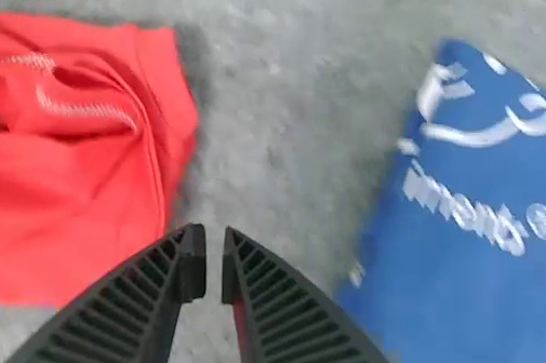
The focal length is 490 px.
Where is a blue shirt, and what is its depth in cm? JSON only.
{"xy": [477, 257], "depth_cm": 24.6}
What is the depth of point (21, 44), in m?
0.226
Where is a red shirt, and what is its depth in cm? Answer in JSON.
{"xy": [13, 180], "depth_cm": 21.2}
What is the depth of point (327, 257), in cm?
26.0
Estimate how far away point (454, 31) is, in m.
0.277
